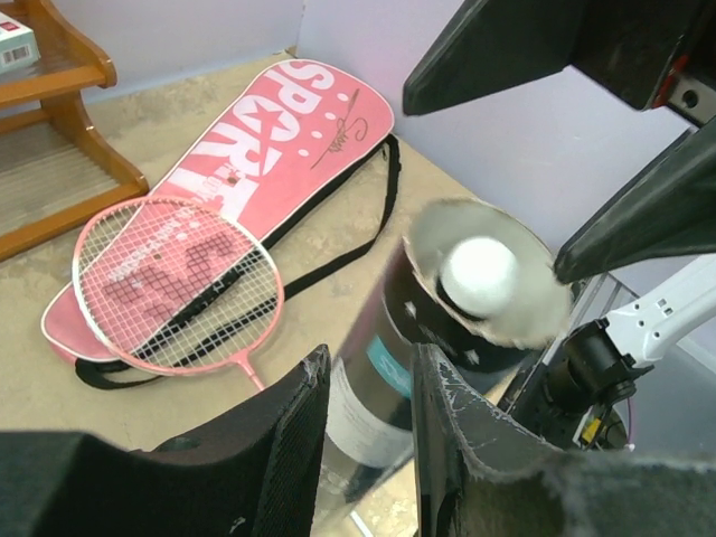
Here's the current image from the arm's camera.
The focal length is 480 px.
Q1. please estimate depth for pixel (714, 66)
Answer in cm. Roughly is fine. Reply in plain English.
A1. Pixel (714, 66) is at a depth of 15 cm.

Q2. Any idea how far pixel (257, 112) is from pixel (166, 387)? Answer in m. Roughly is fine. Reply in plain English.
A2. In the real scene, pixel (257, 112) and pixel (166, 387) are separated by 0.45 m, point to point.

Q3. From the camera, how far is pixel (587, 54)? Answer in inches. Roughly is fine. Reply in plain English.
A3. The estimated depth of pixel (587, 54) from the camera is 7 in.

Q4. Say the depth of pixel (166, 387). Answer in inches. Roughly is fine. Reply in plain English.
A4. The camera sees pixel (166, 387) at a depth of 20 in.

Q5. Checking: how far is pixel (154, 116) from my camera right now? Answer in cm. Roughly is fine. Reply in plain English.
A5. From the lens, pixel (154, 116) is about 75 cm away.

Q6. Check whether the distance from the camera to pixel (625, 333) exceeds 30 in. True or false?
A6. False

